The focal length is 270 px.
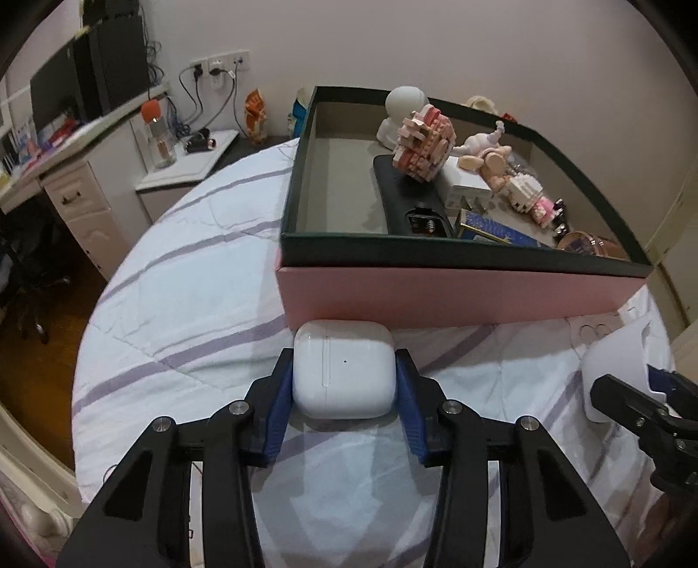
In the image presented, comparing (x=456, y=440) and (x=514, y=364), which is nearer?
(x=456, y=440)

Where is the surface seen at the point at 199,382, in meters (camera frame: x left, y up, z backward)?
(0.065, -0.043, -0.105)

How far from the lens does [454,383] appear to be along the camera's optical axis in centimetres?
11.5

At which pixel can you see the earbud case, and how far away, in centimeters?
(345, 369), 10.0 centimeters

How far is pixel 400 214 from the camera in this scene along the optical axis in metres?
0.158

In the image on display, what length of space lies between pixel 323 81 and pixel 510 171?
0.918m

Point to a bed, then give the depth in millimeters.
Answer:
(183, 306), 127 millimeters

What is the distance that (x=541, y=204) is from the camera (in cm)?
18.2

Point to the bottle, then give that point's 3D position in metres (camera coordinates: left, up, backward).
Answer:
(159, 131), at (0.615, 0.525, -0.635)

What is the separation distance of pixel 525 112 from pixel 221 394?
137.6cm

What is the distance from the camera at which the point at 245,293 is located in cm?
13.6

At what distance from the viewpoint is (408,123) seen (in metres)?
0.139

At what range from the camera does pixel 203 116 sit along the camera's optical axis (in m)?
0.837

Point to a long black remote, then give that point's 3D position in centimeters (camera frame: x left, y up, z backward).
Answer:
[410,199], at (-4.5, 5.8, -16.7)

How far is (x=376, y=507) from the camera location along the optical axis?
0.263 ft

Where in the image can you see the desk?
(83, 174)

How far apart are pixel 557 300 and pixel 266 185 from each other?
0.218 m

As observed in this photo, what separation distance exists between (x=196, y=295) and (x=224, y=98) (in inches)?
41.94

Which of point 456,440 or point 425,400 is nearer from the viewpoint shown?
point 456,440

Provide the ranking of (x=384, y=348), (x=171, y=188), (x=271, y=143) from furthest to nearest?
1. (x=271, y=143)
2. (x=171, y=188)
3. (x=384, y=348)

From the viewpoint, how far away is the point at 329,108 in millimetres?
233

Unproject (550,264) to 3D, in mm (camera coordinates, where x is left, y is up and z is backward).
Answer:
(-94, 10, -95)
